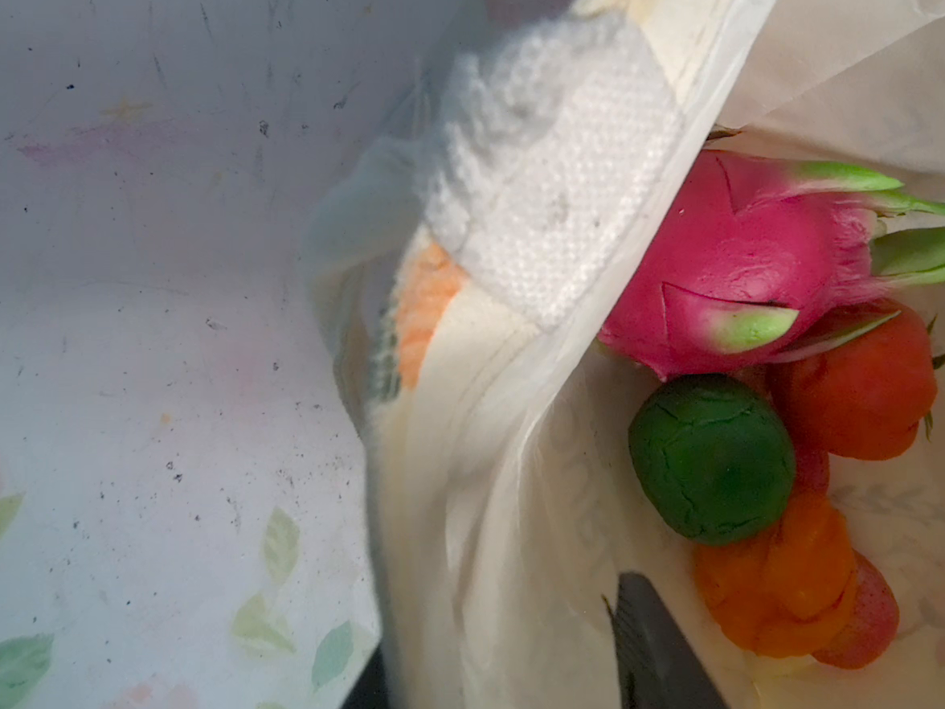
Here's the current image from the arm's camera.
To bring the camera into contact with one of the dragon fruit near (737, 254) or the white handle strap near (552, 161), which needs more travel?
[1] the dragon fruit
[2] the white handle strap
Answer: [1] the dragon fruit
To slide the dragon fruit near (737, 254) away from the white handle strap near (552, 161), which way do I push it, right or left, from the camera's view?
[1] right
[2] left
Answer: [1] right
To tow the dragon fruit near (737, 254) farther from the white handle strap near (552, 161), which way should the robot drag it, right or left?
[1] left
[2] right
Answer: [2] right
